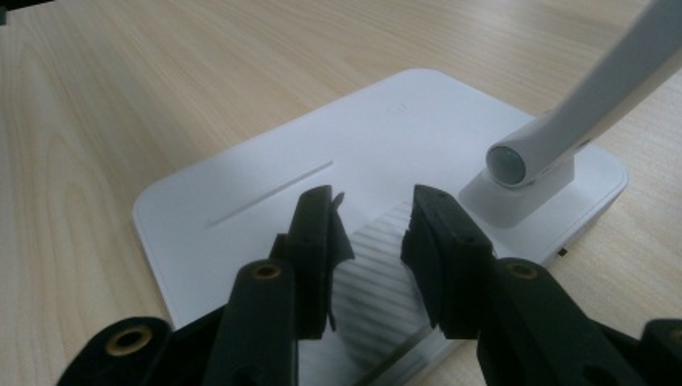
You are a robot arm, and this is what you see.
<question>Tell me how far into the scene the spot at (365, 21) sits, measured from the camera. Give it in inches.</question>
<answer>I'd estimate 11 in.</answer>
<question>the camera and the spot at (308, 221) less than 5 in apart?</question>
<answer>yes</answer>
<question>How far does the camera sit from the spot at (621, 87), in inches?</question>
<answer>I'd estimate 3 in.</answer>
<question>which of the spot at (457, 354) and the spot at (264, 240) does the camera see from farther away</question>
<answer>The spot at (264, 240) is further.</answer>
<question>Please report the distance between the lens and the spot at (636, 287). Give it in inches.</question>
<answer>5 in.</answer>
